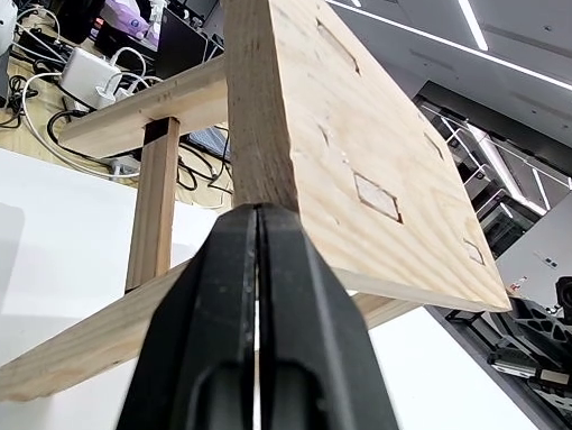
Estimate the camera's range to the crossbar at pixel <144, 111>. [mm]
209mm

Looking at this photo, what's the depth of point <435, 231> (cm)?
19cm

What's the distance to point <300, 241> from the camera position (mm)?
75mm

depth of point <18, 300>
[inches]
10in

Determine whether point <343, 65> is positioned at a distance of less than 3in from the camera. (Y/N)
N

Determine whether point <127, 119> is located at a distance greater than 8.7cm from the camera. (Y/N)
Y

